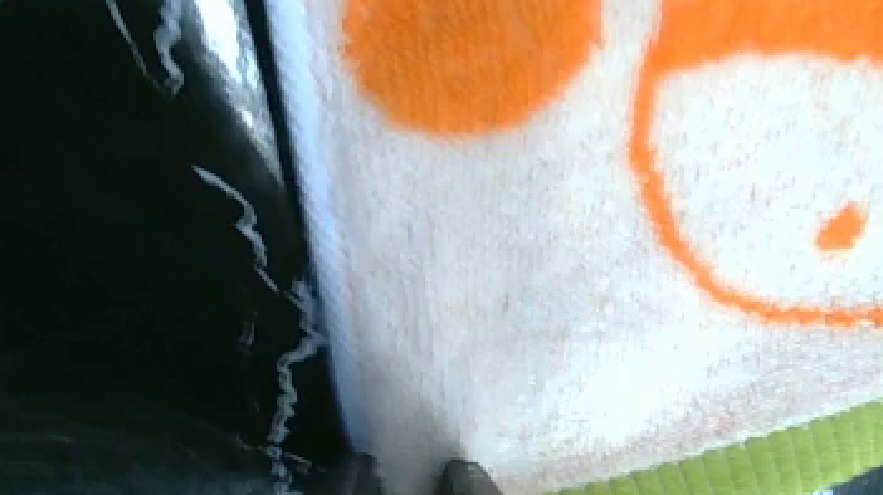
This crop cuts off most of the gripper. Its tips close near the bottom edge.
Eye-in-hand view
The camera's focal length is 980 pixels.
**Lateral shift needed to align the end effector with the orange-yellow towel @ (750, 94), in mm?**
right 51

